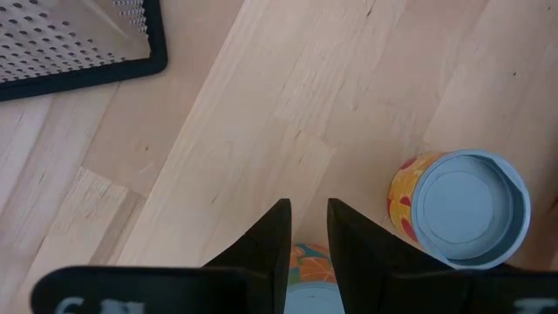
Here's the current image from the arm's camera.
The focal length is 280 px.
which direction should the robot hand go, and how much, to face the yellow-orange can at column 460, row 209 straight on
9.0 cm right, 2.4 cm down
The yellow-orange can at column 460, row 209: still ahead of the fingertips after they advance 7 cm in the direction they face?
no
